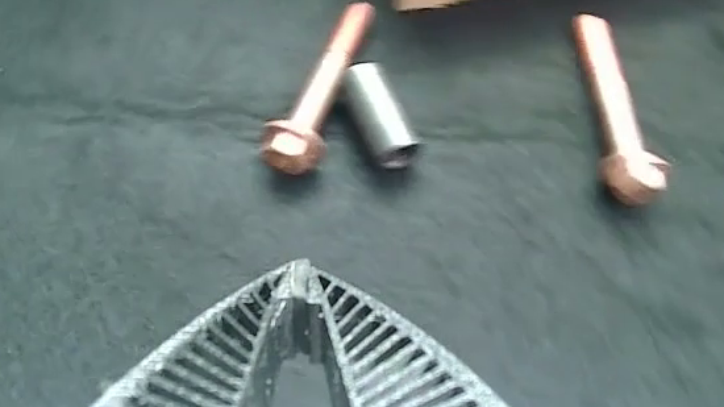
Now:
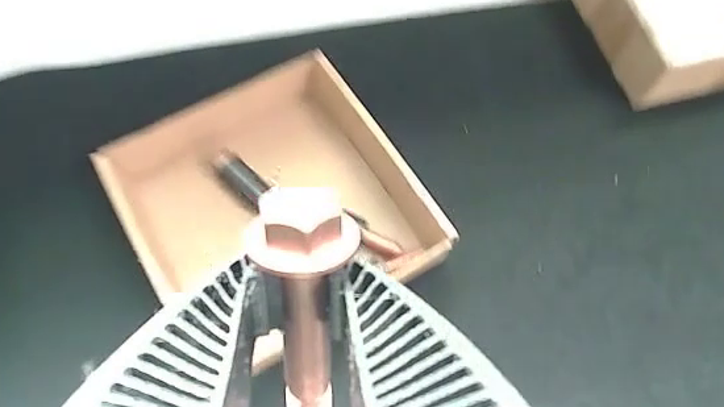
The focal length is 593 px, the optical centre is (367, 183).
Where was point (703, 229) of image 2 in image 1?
out of view
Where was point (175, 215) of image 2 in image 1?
out of view
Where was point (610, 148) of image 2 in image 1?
out of view
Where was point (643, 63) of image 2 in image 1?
out of view
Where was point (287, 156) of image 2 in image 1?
out of view
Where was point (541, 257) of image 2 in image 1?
out of view
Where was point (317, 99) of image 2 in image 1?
out of view
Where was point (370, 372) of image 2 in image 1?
on the gripper
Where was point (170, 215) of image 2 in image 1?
out of view
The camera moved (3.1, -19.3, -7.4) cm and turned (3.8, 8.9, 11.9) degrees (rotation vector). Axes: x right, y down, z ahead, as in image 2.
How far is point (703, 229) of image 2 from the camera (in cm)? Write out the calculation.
Same point in image 1: out of view, so can't triangulate
Depth by eye ≈ 41.2 cm
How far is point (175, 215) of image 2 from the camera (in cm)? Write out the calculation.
Same point in image 1: out of view, so can't triangulate
Depth by eye ≈ 42.4 cm
